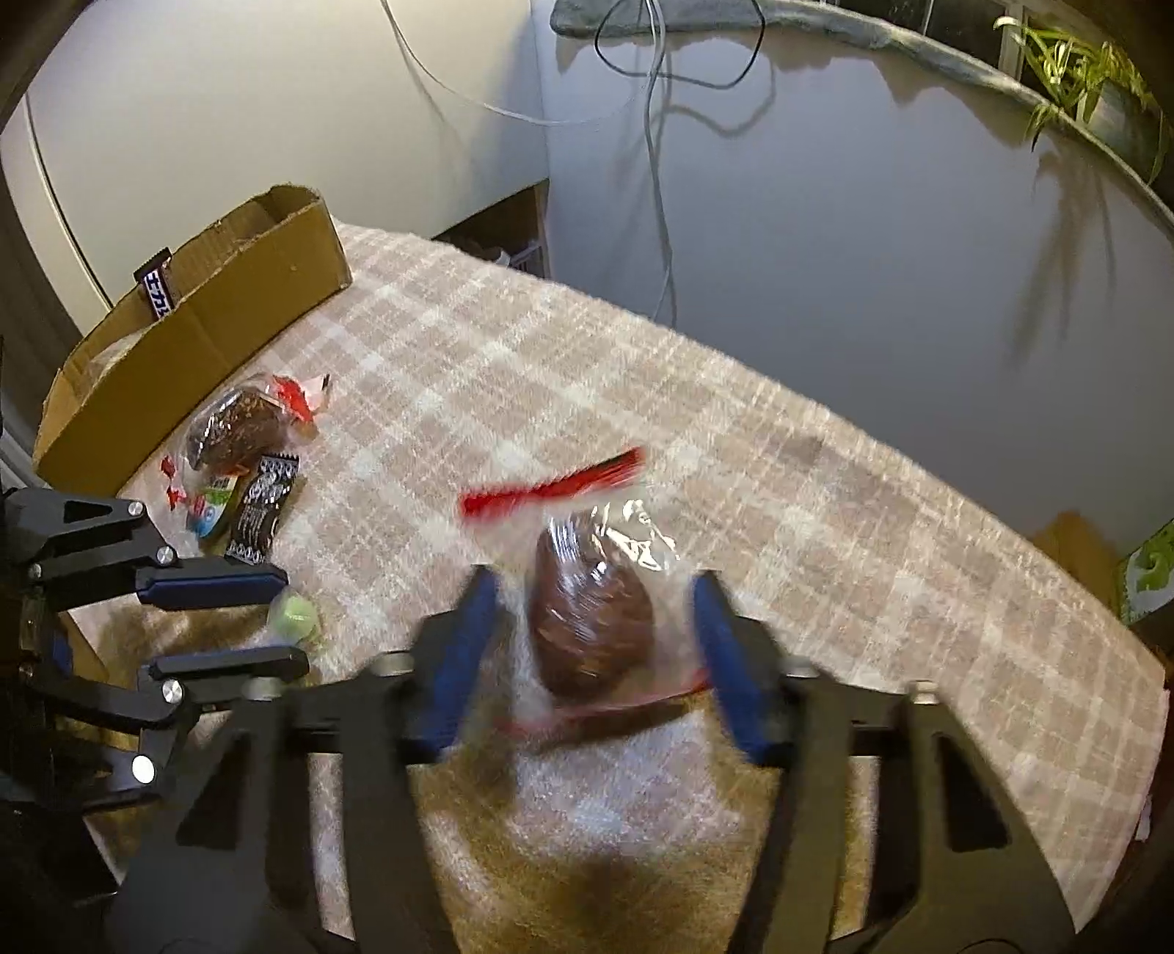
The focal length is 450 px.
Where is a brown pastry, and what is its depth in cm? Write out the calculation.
Pixel: (593, 621)
Opposite edges: (529, 620), (646, 591)
Span in pixels = √((646 - 529)² + (620 - 591)²) = 121 px
Real span ≈ 2.9 cm
Depth = focal length · real span / span in pixels = 450 · 2.9 / 121 = 10.8 cm
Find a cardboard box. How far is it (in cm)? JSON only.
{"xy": [271, 260], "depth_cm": 19.1}
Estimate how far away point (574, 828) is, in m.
0.10
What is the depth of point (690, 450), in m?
0.16
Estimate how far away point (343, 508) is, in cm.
15.6
